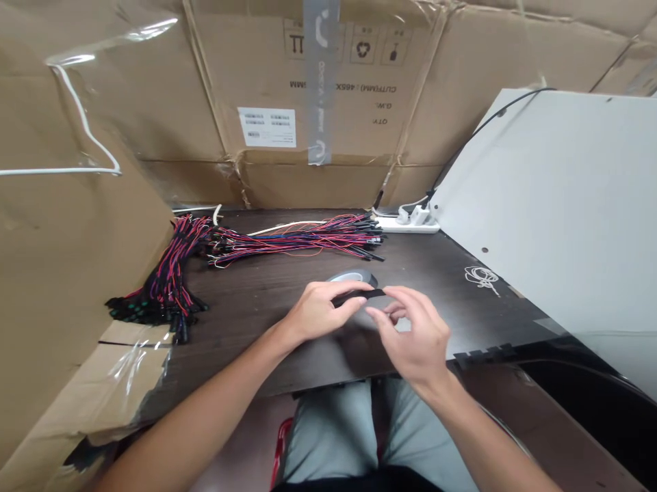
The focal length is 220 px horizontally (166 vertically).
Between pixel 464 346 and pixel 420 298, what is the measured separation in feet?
0.556

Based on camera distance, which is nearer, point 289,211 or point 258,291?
point 258,291

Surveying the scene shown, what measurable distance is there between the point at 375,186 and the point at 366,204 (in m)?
0.080

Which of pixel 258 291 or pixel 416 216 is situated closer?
pixel 258 291

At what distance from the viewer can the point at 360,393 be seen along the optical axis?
40.2 cm

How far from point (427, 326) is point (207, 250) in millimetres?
411

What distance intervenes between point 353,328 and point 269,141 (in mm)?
483

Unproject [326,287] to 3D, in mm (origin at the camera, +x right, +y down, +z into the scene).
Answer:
(-3, 67, 261)

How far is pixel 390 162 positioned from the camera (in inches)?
19.27

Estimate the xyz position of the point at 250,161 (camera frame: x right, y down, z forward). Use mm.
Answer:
(-168, -243, 460)

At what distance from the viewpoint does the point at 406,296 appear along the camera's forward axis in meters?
0.255

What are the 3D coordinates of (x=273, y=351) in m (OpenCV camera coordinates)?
(-0.062, 0.157, 0.239)

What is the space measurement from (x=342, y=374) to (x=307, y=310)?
5.31 inches

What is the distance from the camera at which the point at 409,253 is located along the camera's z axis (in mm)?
493

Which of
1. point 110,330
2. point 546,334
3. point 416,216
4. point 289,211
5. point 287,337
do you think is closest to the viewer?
point 287,337

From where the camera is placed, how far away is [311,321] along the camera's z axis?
250 mm

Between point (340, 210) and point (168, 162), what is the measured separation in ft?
1.416

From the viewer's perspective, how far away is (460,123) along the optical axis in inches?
17.65

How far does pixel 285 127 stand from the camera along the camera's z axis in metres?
0.407

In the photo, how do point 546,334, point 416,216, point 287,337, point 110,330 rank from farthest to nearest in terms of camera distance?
point 416,216 > point 546,334 > point 110,330 > point 287,337

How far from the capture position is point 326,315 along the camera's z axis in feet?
0.818

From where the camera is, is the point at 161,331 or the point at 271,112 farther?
the point at 271,112

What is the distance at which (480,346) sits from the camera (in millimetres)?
329
